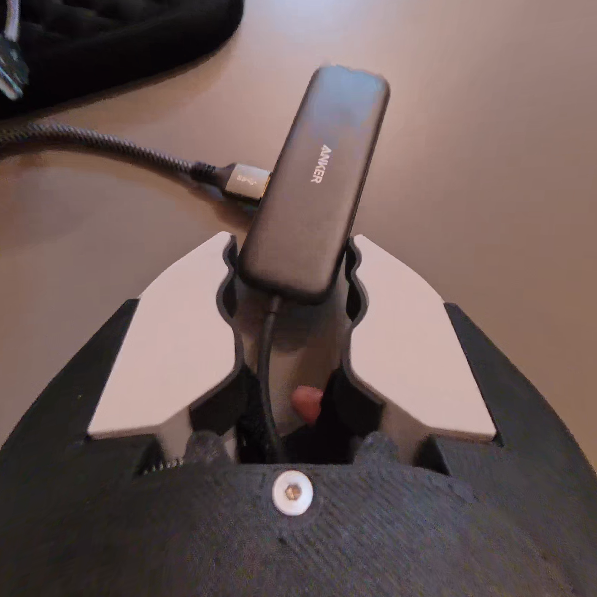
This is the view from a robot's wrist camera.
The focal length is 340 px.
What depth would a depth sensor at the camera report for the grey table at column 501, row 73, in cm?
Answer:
About 18.3 centimeters from the camera.
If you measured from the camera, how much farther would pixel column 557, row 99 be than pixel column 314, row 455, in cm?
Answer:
Roughly 4.0 centimeters farther from the camera.
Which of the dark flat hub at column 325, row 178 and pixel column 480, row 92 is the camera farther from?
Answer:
pixel column 480, row 92
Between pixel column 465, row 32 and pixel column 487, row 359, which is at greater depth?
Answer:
That would be pixel column 465, row 32.
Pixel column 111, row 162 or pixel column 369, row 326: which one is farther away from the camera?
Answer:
Probably pixel column 111, row 162.
